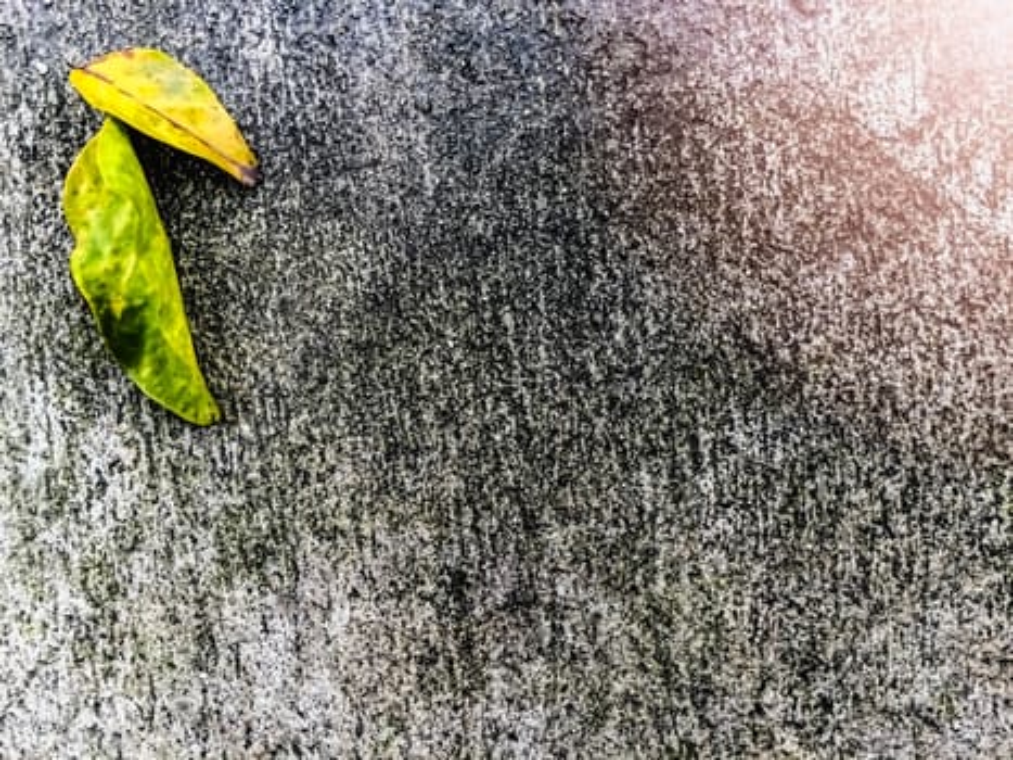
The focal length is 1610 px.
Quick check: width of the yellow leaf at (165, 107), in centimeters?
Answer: Around 2.1 centimeters
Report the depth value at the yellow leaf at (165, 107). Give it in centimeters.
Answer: Around 44.4 centimeters
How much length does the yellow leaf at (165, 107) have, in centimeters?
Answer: Around 5.6 centimeters
